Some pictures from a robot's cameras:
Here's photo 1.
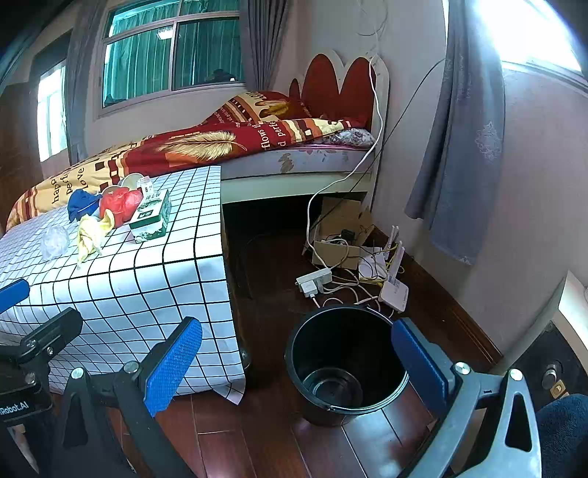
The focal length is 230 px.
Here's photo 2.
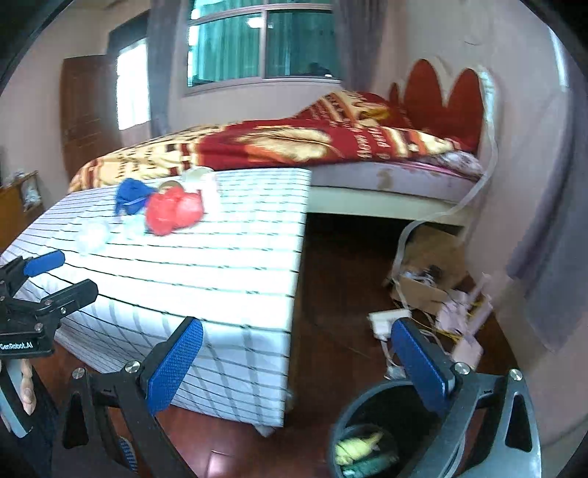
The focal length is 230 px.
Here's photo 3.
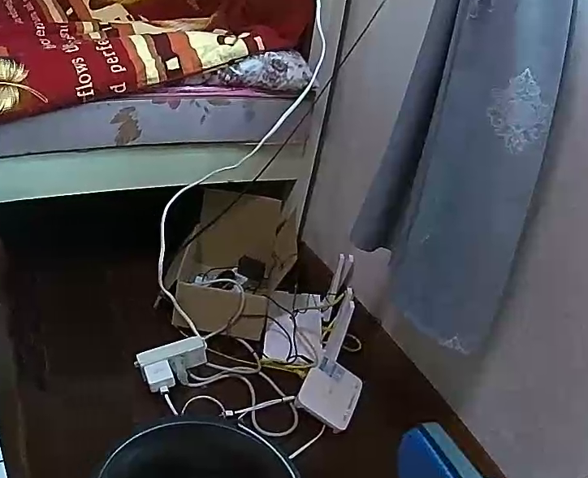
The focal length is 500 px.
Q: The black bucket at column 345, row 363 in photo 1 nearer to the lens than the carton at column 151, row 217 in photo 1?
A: nope
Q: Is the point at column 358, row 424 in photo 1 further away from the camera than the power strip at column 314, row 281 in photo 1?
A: nope
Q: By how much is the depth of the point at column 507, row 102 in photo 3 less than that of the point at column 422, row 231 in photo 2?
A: 0.306 m
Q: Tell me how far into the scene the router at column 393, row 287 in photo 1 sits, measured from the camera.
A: roughly 0.810 m
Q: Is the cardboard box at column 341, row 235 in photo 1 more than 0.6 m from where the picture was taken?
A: yep
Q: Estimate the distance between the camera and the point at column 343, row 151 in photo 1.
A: roughly 0.889 m
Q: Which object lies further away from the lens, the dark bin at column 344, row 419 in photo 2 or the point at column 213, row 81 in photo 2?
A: the point at column 213, row 81 in photo 2
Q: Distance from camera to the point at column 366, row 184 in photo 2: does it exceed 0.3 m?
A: yep
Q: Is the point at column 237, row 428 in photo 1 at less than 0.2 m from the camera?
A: nope
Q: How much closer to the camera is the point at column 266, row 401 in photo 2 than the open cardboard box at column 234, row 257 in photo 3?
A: 0.982 m
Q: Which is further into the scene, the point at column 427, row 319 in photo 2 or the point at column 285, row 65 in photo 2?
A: the point at column 285, row 65 in photo 2
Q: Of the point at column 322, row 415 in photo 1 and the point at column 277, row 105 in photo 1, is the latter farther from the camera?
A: yep
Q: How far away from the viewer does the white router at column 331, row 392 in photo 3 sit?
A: roughly 0.936 m
